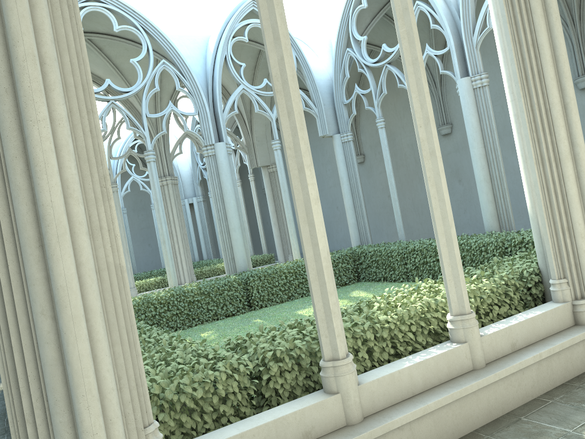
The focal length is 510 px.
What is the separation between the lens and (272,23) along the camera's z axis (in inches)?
140

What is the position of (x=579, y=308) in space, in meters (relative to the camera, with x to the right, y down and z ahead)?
(2.71, 0.84, 4.78)

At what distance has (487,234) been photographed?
10.2 meters

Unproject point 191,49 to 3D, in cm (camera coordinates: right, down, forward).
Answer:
(-265, -443, 1322)

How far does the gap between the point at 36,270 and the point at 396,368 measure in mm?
2559

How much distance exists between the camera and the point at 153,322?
10.3 m

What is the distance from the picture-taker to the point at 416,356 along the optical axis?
13.1 ft

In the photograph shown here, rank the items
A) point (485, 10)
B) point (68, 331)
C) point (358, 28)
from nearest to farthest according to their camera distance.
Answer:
1. point (68, 331)
2. point (485, 10)
3. point (358, 28)

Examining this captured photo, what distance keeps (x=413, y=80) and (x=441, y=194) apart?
970mm

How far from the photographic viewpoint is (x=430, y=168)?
4.19m

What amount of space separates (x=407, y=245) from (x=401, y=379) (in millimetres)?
7591

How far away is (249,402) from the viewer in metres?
3.72

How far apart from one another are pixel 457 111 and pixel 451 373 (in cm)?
1339

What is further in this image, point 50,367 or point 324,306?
point 324,306

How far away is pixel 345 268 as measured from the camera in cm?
1278

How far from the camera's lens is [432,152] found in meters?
4.18

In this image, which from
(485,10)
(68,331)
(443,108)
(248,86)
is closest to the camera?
(68,331)

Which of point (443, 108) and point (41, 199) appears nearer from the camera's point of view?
point (41, 199)

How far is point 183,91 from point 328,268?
31.6ft

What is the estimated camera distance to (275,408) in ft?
11.2

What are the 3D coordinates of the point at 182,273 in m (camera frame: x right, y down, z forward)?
(-3.51, 1.72, 16.17)

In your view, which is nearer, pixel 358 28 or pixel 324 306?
pixel 324 306

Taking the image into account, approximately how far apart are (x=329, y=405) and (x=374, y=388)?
15.3 inches
